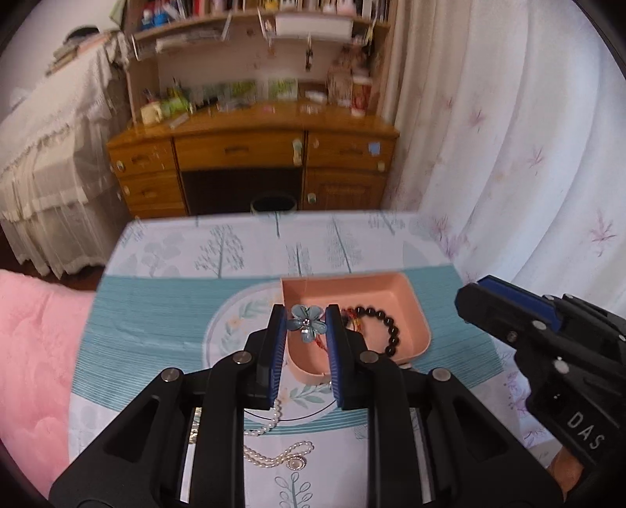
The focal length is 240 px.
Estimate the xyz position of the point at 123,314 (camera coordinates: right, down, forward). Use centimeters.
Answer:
(-29.4, 10.9, 28.9)

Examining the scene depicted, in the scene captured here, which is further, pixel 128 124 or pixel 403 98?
pixel 128 124

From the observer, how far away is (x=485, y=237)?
439mm

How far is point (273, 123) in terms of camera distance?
2.436 feet

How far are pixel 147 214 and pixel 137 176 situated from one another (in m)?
0.21

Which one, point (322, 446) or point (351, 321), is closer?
point (322, 446)

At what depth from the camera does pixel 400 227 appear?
0.48 meters

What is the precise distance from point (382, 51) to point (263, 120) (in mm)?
659

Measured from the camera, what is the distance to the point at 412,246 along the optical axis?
443 mm

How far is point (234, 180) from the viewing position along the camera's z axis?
0.89 metres

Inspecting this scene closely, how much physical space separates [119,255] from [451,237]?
0.79m

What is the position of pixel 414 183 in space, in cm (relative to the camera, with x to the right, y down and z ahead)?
(37.1, -21.7, 75.6)

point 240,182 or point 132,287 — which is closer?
point 132,287

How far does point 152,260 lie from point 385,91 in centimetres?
104.0

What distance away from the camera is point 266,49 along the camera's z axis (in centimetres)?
92.0

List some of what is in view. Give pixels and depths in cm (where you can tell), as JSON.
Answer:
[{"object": "red cord bracelet", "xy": [350, 317]}, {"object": "blue flower brooch", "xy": [306, 322]}, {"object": "wooden desk", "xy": [250, 152], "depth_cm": 80.7}, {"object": "pink blanket", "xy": [35, 360]}, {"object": "teal band", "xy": [157, 305]}, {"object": "white curtain", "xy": [509, 156]}]

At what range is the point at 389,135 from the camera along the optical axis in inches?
31.07

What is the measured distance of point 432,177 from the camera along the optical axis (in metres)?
0.59
